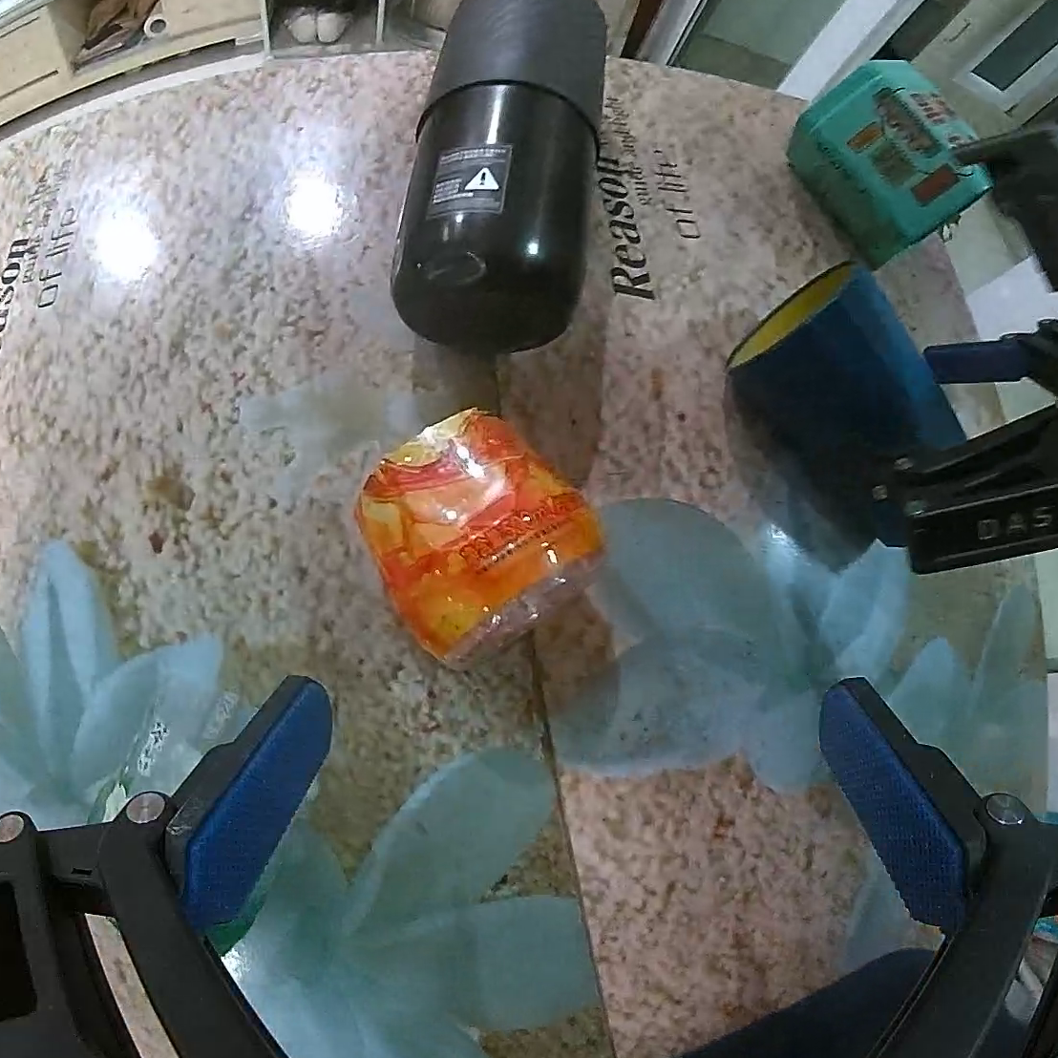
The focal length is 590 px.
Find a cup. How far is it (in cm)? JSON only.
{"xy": [836, 402], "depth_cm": 20.6}
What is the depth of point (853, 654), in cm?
25.1
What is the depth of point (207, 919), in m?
0.05
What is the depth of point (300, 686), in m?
0.10
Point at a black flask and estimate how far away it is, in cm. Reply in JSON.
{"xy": [502, 178], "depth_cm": 16.5}
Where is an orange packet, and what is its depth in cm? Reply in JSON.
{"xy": [478, 536], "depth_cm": 15.0}
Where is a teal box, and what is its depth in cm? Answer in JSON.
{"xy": [879, 154], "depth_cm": 23.2}
